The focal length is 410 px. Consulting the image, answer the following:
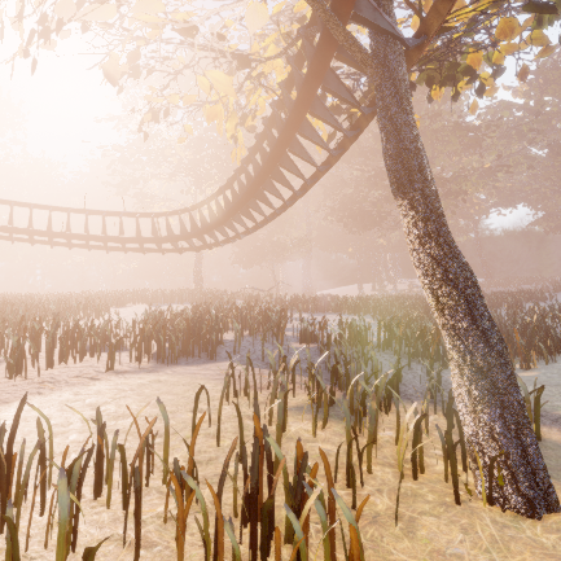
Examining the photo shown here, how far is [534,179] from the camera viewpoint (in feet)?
224

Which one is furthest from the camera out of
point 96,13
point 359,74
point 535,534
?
point 359,74

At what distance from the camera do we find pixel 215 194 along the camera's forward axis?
55.8 feet

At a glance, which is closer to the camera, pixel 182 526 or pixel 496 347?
pixel 182 526

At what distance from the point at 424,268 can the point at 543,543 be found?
10.3 ft

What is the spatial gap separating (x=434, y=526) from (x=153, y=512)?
3.04 m

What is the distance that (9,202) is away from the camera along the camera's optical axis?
19340mm

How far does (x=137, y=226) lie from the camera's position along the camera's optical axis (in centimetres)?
2047

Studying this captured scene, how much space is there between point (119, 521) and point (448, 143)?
51154 mm

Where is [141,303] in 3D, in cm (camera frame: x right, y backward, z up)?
(-1167, -3413, -177)

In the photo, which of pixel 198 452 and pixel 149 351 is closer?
pixel 198 452

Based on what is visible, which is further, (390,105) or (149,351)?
(149,351)

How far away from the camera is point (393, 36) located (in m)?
6.09

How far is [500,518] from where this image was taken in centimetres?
514

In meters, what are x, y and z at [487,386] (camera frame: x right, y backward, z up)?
(2.51, -5.51, -1.26)

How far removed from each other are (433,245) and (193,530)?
4.50 m

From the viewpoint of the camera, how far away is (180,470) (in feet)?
12.7

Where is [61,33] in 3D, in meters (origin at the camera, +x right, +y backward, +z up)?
(-5.17, -8.79, 5.85)

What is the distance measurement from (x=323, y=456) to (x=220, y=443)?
3152 millimetres

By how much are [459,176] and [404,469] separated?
42620 mm

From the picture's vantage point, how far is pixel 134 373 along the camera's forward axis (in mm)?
10199

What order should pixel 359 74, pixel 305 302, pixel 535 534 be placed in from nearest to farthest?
pixel 535 534
pixel 359 74
pixel 305 302

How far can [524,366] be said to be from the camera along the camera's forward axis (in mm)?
14696
